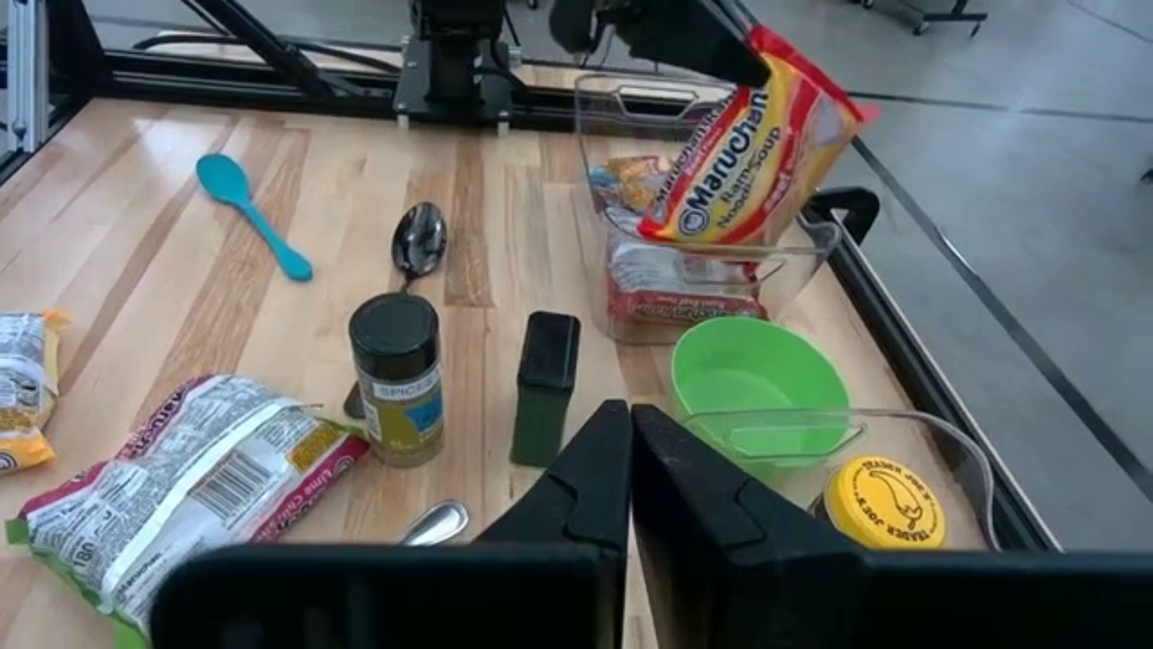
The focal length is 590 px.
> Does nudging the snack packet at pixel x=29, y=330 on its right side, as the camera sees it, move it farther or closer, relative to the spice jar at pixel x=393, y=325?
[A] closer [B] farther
[B]
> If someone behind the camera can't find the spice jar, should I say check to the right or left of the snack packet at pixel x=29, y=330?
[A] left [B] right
[B]
